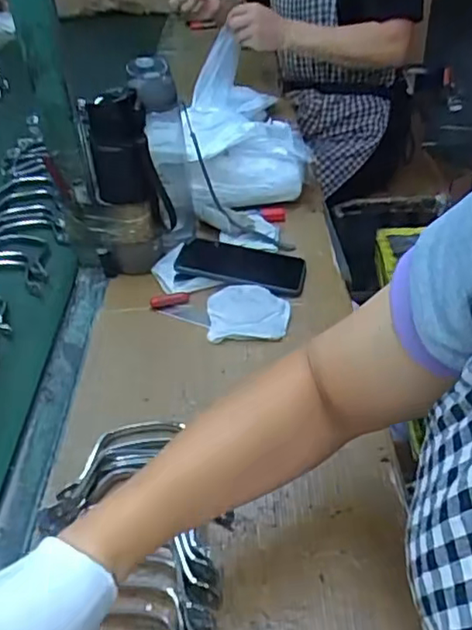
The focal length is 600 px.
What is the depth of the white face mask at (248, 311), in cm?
71.9
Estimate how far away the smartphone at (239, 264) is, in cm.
78.0
